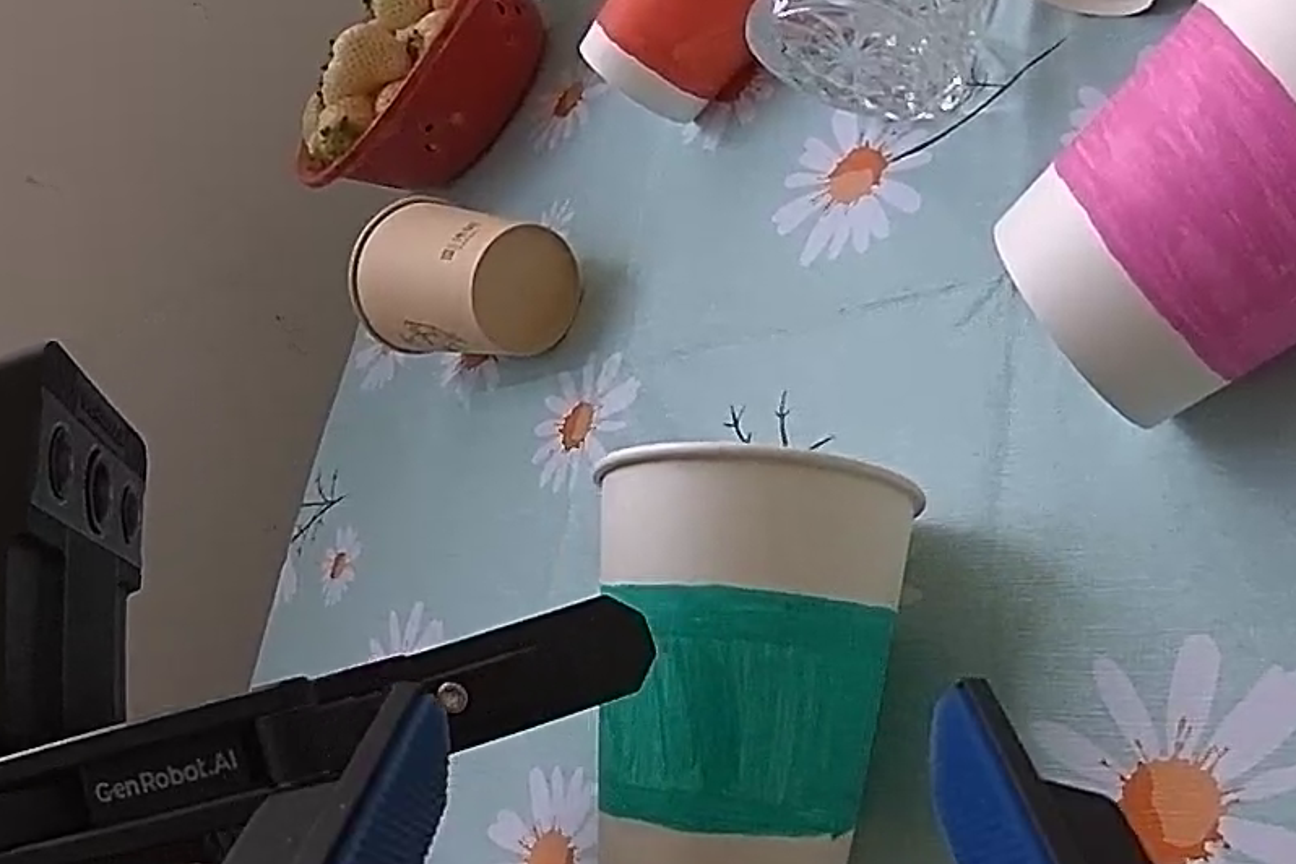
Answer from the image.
Would getting the green-banded white paper cup at pixel <760, 562> to the tan cup at pixel <445, 276> involve moving it closer to the camera or farther from the camera?
Answer:
farther
Does the tan cup at pixel <445, 276> measure over 4 centimetres across? Return a boolean.
Answer:
true
Judging by the photo, is the green-banded white paper cup at pixel <760, 562> more to the left or more to the right than the tan cup at pixel <445, 276>?
Answer:
right
